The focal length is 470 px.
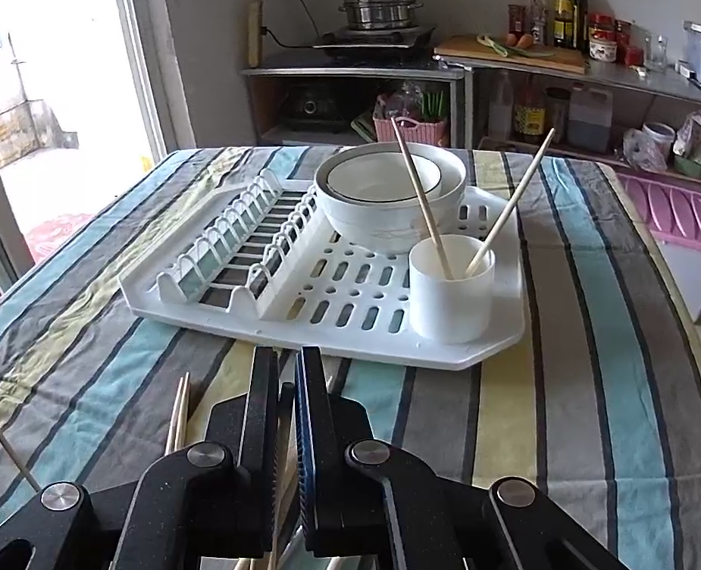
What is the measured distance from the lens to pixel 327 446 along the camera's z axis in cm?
8.5

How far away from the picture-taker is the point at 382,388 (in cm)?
34.7

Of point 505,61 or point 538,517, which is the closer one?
point 538,517

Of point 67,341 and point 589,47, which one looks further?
point 589,47

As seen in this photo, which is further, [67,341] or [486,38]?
[486,38]

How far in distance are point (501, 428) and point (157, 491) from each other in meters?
0.289

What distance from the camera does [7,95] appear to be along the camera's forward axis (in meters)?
2.743

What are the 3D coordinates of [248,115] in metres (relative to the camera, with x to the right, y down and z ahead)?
(-0.345, -0.588, 1.519)

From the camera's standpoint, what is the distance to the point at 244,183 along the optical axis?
0.634 meters

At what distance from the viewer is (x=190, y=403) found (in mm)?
339

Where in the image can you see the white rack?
[361, 313]

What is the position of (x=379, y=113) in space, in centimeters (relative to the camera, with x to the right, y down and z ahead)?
(10.1, -53.7, 140.5)

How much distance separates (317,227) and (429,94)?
3.255 feet

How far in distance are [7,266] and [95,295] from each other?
0.766m

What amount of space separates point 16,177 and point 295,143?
8.527ft

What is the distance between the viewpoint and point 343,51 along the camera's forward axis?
1309 mm

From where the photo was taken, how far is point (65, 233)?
1980 mm

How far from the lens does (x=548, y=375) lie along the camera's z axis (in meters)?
0.345
